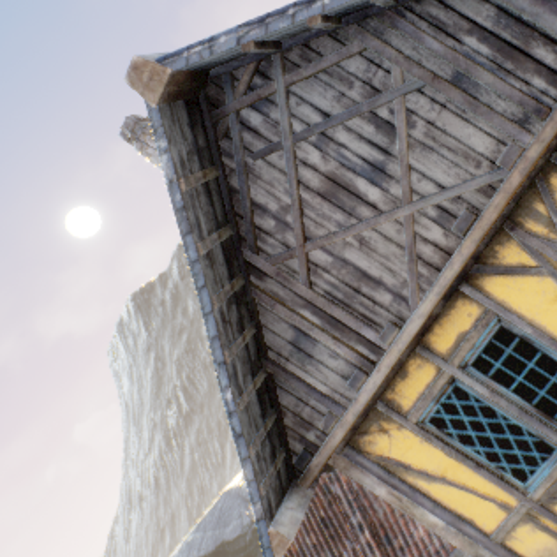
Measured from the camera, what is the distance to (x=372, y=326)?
5.29 metres

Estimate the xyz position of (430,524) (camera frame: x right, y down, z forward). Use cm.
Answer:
(167, 257, 625)

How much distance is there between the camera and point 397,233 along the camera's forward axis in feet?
15.9

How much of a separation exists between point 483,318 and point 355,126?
7.02 ft

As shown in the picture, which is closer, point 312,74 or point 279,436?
point 312,74

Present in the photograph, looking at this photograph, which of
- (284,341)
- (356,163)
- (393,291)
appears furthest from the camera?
(284,341)

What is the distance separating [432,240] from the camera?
476 cm

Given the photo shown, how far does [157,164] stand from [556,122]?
353 inches

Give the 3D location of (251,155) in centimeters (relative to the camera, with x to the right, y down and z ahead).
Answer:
(-23, -112, 509)

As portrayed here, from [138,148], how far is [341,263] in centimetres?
771

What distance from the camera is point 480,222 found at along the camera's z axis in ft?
14.7

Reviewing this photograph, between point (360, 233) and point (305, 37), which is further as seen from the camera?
point (360, 233)

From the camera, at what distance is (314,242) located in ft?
16.9

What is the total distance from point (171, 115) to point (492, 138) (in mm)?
2607

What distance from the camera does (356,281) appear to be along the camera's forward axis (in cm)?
518

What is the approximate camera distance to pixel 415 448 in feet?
19.5

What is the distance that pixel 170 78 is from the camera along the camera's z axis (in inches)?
172

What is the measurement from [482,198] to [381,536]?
8.62 meters

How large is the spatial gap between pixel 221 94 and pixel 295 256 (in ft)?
5.24

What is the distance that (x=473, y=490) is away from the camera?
5855mm

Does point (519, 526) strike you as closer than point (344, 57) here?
No

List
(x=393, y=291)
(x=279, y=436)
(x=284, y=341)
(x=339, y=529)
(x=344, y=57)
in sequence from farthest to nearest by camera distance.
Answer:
(x=339, y=529)
(x=279, y=436)
(x=284, y=341)
(x=393, y=291)
(x=344, y=57)

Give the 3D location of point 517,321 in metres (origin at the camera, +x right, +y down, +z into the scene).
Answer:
(2.19, 0.39, 4.98)
